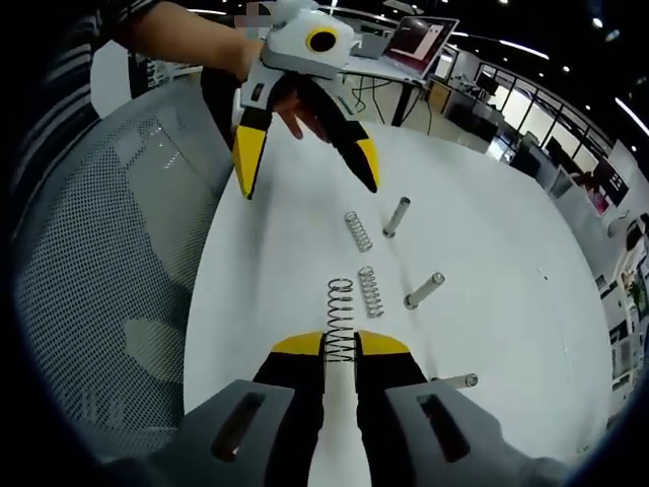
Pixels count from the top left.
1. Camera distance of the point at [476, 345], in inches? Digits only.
7.3
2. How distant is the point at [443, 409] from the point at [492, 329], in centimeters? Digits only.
24.0
